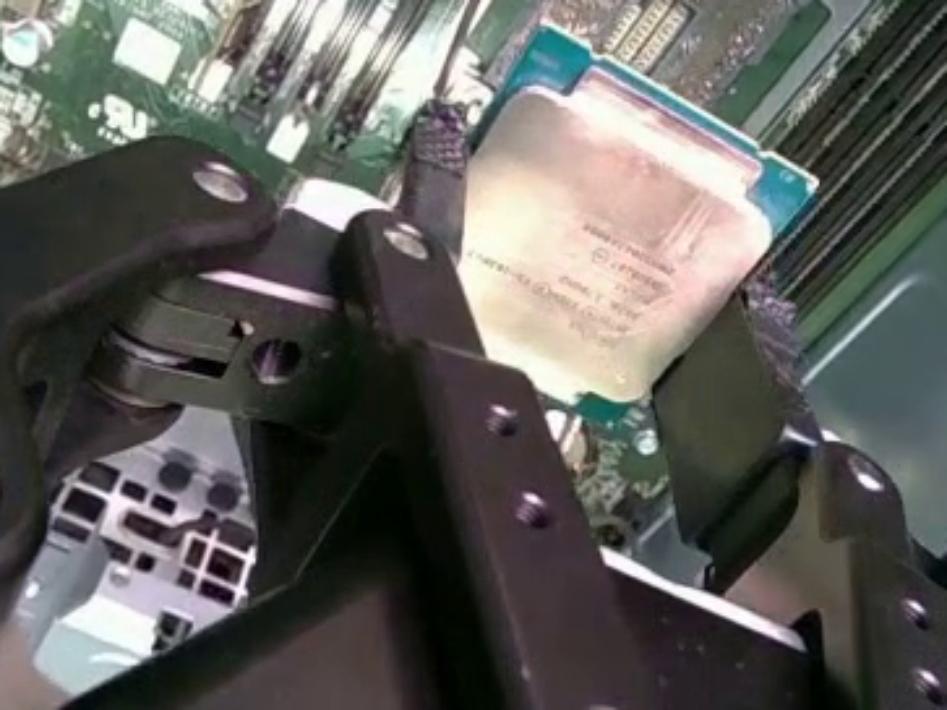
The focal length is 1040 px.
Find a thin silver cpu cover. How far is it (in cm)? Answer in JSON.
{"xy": [619, 207], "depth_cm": 14.0}
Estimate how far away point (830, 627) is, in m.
0.09
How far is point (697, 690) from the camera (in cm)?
8.1
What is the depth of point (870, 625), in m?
0.09
